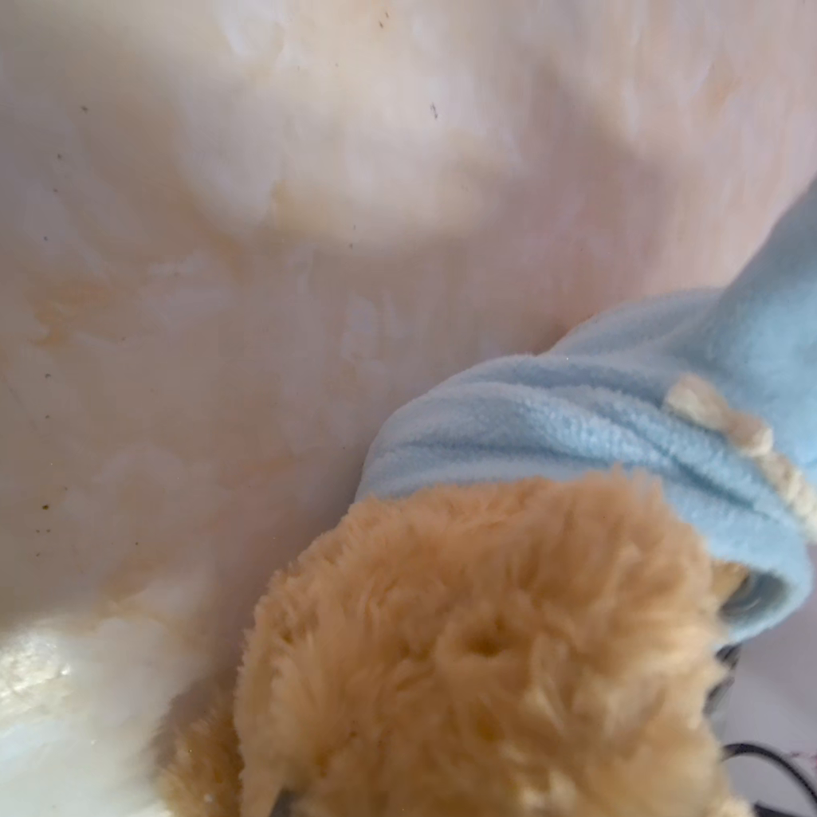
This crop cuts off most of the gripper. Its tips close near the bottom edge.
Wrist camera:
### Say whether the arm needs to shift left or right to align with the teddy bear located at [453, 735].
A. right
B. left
A. right

